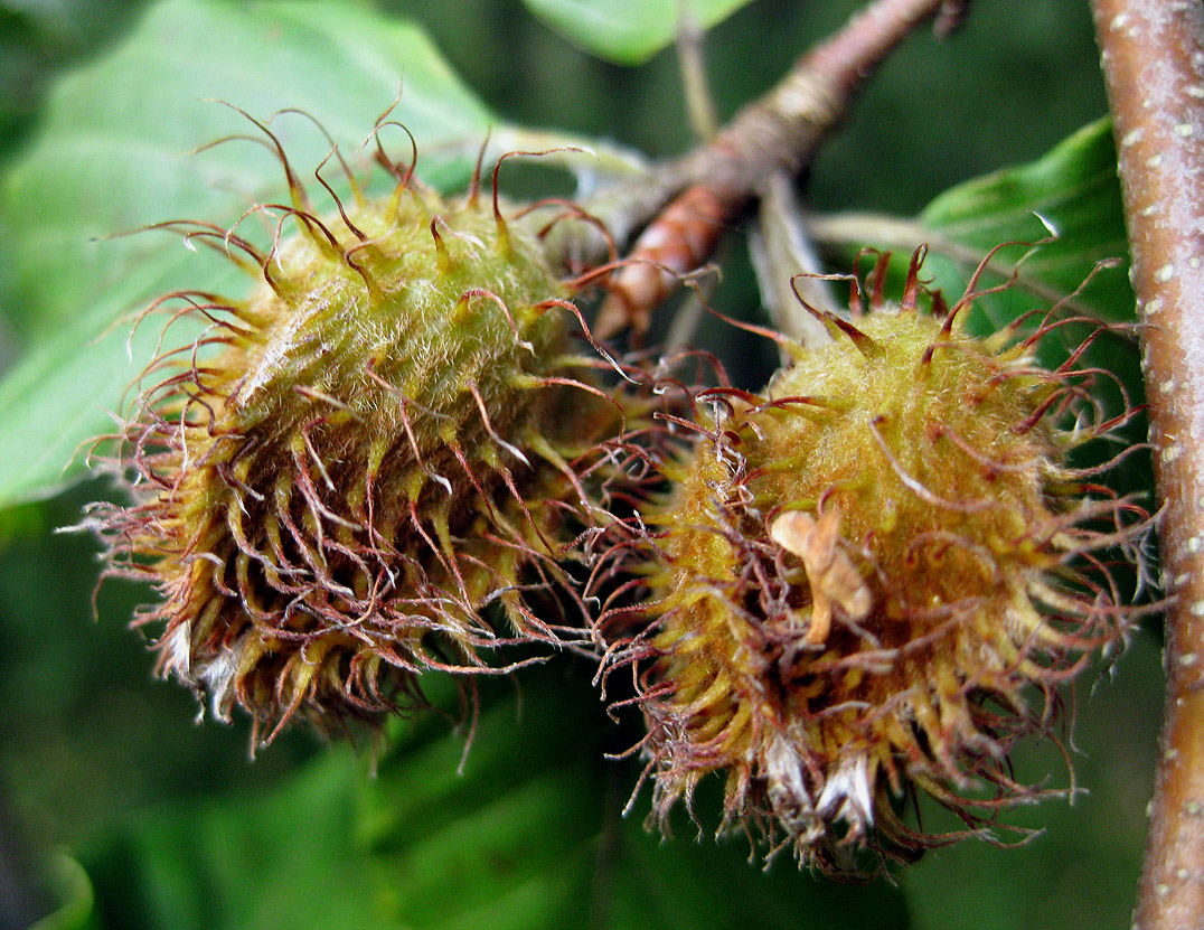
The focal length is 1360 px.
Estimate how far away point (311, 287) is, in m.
0.059
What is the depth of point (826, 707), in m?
0.055
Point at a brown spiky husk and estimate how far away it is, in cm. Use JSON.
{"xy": [873, 584], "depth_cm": 5.3}
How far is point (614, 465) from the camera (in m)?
0.061
